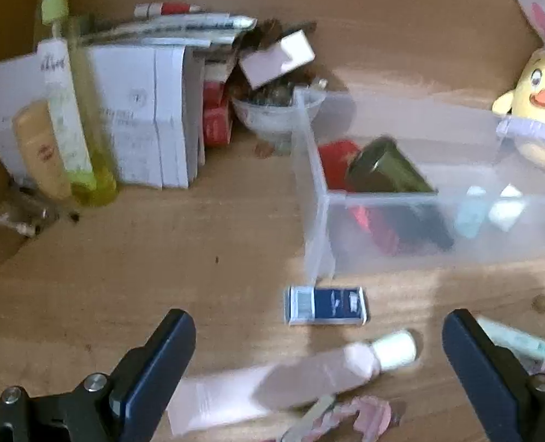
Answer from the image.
[request] Where along the depth axis is the pink tube near [286, 382], counting from the camera (cm)?
[reply] Approx. 16.9 cm.
[request] is the surface at [425, 232] behind the surface at [339, 86] depth-wise
Write 1 for yes and 0 for no.
[reply] 0
[request] At what distance from the camera does the surface at [379, 148] appear (cm)?
[reply] Approx. 19.6 cm.
